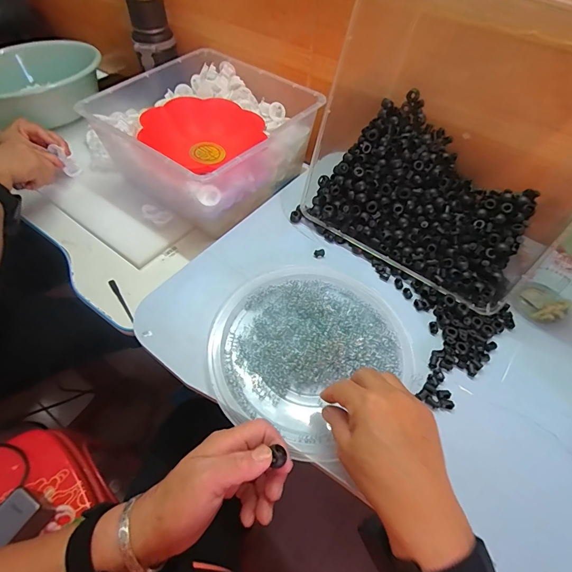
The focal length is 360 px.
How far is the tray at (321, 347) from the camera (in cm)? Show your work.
Edges: (365, 286), (234, 423)
Real size ≈ 22.3 cm
Size in the image = √((365 − 234)² + (423 − 286)²) = 190 px
Depth = focal length × real size / size in the image = 360 × 22.3 / 190 = 42.3 cm
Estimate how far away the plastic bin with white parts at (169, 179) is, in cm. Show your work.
Edges: (147, 195), (291, 82)
Real size ≈ 33.4 cm
Size in the image = √((291 − 147)² + (195 − 82)²) = 183 px
Depth = focal length × real size / size in the image = 360 × 33.4 / 183 = 65.7 cm
